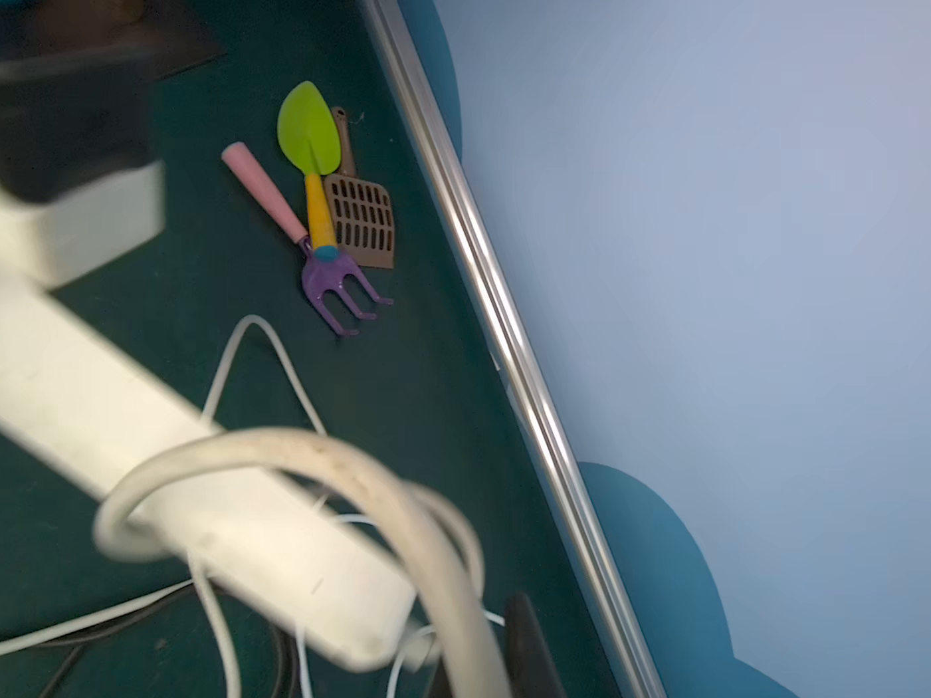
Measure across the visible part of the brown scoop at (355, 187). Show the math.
Real span ≈ 20.2 cm
Edges: (335, 107), (376, 268)
Span in pixels = sqrt((376 - 335)^2 + (268 - 107)^2) = 166 px
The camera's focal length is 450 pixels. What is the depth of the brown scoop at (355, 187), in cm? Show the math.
Distance from the camera = focal length * real span / span in pixels = 450 * 20.2 / 166 = 54.8 cm
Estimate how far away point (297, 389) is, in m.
0.447
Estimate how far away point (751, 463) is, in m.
0.448
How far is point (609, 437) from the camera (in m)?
0.555
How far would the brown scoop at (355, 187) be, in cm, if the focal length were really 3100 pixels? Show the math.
Distance from the camera = focal length * real span / span in pixels = 3100 * 20.2 / 166 = 377.2 cm
